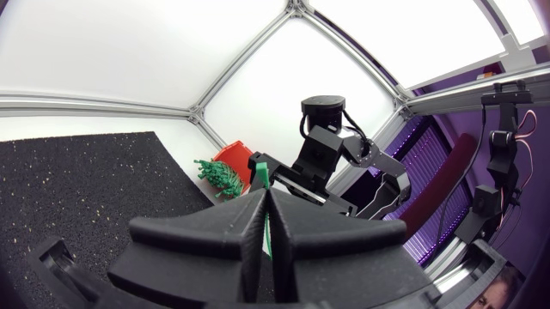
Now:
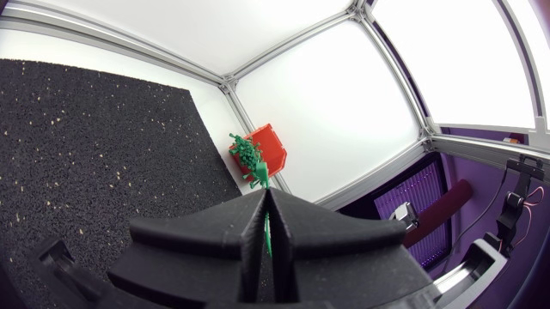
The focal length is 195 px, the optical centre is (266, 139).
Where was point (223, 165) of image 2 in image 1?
[196, 189]
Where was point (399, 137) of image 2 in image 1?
[374, 115]
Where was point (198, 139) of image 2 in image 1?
[167, 172]
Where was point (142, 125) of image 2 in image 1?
[113, 171]
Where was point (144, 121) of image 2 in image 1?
[114, 167]
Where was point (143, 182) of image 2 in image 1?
[118, 215]
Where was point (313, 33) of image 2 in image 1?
[259, 42]
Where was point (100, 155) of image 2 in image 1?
[82, 200]
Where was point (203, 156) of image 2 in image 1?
[174, 186]
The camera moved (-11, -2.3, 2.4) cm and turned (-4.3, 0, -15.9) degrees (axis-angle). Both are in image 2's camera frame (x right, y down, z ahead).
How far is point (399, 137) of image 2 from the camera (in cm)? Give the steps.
Same point in image 1: (374, 115)
Lens distortion: too large to triangulate
Estimated depth ≈ 75.9 cm
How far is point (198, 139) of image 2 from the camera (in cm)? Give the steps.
Same point in image 1: (167, 172)
Lens distortion: too large to triangulate
Estimated depth ≈ 45.2 cm
